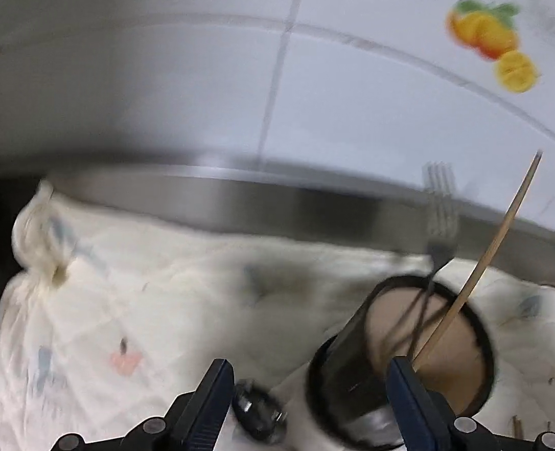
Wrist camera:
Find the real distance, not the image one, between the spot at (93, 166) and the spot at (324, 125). The estimated distance from the spot at (324, 125) to the spot at (93, 166) is 18.6 cm.
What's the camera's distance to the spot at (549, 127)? From the lens, the spot at (549, 127) is about 20.6 cm away.
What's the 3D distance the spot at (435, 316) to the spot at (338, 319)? The spot at (435, 316) and the spot at (338, 319) are 10.7 cm apart.
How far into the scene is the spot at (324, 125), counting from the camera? The spot at (324, 125) appears at a camera distance of 23.4 cm.
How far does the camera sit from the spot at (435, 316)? In this image, the depth of the spot at (435, 316) is roughly 19.9 cm.
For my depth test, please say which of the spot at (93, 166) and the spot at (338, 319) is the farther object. Between the spot at (93, 166) and the spot at (338, 319), the greater distance from the camera belongs to the spot at (338, 319).
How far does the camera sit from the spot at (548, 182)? From the viewpoint of this photo, the spot at (548, 182) is 25.2 cm away.
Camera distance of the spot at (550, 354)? Relative to the camera, the spot at (550, 354) sits at a depth of 28.4 cm.
